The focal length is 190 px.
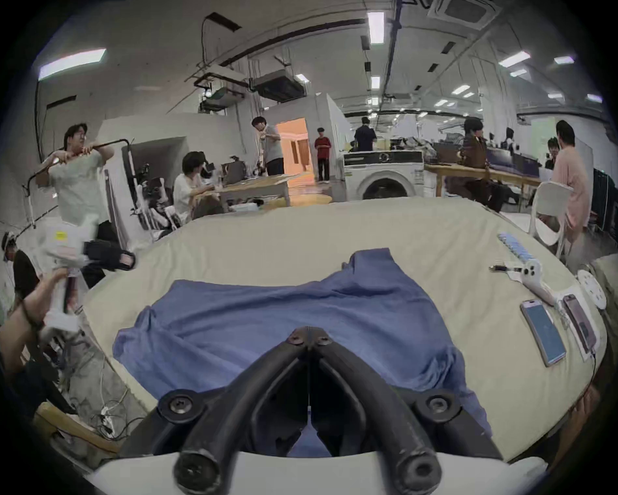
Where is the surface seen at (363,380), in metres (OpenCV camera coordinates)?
(0.023, 0.056, 0.063)

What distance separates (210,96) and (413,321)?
647.0cm

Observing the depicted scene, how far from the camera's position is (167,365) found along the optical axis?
0.211 m

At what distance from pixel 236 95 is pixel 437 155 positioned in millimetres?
5943

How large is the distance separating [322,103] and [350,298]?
6.608 meters

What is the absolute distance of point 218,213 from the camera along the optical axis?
70.97 inches

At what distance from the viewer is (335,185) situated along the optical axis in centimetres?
525.9

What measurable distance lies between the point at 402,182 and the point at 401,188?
4.8 centimetres

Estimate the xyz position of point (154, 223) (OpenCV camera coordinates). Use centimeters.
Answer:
(-266.5, -41.8, 246.3)

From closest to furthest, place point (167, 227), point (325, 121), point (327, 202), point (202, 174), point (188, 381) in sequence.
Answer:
point (188, 381) < point (327, 202) < point (167, 227) < point (202, 174) < point (325, 121)

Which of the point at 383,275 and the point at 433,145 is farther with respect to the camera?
the point at 433,145

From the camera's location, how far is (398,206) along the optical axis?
2.676 feet

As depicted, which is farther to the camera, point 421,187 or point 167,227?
point 167,227

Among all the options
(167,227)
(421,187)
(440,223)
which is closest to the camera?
(440,223)

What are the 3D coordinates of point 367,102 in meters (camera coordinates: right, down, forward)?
(2.369, -5.849, 5.798)

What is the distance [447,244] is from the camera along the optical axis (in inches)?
17.18

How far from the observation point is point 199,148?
13.555ft

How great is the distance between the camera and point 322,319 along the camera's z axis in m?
0.294

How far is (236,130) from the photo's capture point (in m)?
5.212

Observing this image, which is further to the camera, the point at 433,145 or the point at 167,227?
the point at 167,227

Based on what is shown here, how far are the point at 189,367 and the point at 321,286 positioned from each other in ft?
0.940

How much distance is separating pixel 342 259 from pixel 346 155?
3.383 ft

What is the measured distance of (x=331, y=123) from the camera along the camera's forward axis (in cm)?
516.8
